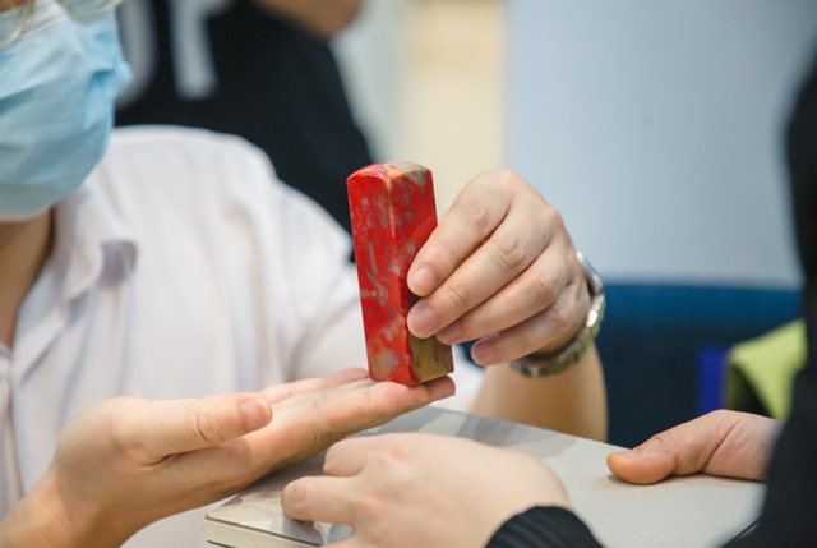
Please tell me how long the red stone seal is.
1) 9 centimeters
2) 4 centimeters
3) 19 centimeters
1) 9 centimeters
